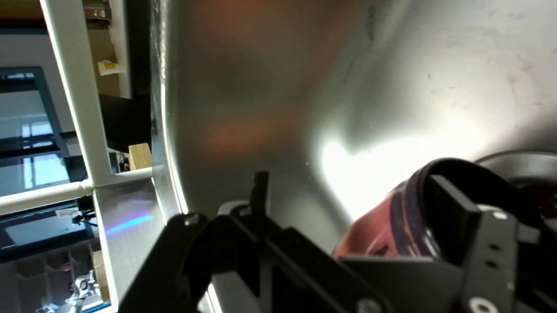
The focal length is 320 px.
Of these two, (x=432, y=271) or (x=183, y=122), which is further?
(x=183, y=122)

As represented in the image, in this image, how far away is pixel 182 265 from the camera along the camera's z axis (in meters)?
0.091

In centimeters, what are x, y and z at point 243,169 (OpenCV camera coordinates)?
(-3.1, 1.1, 27.1)

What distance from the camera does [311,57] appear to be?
254 millimetres

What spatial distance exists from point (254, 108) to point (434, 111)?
13.6 cm

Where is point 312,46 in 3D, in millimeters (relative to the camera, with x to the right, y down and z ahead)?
(24, -86, 248)

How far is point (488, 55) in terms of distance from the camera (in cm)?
18.3

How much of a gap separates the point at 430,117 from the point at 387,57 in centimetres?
5.2

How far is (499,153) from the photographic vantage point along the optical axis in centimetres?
18.8

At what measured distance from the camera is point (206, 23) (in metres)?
0.205

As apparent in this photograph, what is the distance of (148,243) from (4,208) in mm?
151

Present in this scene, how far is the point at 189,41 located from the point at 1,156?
325.7cm

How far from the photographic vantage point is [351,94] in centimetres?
25.6

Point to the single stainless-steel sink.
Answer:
[470,51]

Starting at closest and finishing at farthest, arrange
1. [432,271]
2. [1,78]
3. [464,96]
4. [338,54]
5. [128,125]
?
[432,271] < [464,96] < [338,54] < [128,125] < [1,78]

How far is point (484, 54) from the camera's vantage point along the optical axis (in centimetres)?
18.4

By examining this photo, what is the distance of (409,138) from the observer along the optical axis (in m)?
0.235

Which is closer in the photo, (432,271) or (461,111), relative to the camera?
(432,271)
